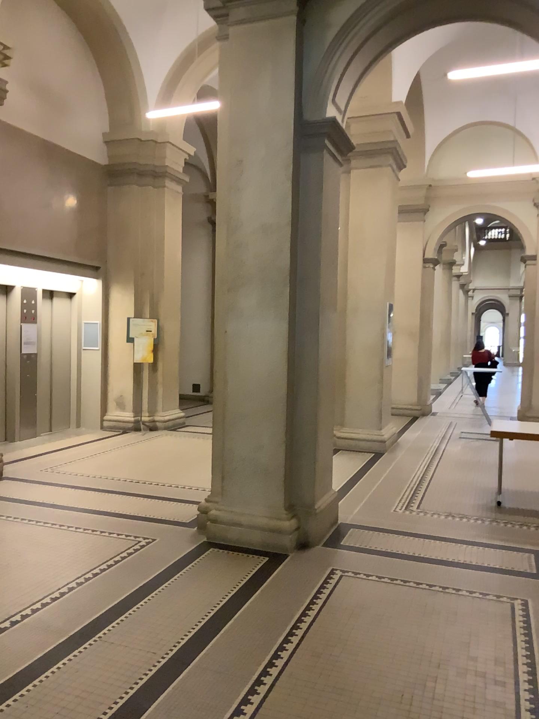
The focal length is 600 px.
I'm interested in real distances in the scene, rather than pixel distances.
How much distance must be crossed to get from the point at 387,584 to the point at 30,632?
6.96 feet

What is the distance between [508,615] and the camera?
135 inches

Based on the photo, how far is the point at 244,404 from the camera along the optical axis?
4.61 m

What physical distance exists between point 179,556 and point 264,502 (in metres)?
0.74

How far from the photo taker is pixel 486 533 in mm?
4727

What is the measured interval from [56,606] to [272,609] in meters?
1.23

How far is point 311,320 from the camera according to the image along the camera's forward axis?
14.9ft

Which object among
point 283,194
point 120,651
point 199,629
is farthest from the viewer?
point 283,194

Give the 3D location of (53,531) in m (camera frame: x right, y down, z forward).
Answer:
(-1.66, 1.38, 4.60)

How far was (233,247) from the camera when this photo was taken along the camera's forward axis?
460 cm

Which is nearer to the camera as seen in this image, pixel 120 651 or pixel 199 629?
pixel 120 651

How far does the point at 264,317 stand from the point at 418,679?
2.59 meters

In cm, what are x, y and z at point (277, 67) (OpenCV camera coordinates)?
(7, -211, 443)

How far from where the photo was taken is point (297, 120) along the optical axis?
447 cm

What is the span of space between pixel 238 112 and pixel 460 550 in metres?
3.69

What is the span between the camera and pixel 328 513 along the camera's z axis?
4.77 meters

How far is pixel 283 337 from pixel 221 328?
1.78ft

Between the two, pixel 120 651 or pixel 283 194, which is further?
pixel 283 194

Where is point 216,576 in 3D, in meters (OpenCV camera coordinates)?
(-0.34, 1.46, 3.89)

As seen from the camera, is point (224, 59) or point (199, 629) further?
point (224, 59)

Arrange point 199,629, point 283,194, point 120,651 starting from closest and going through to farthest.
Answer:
point 120,651 → point 199,629 → point 283,194

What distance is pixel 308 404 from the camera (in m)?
4.58

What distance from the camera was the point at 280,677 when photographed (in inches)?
110
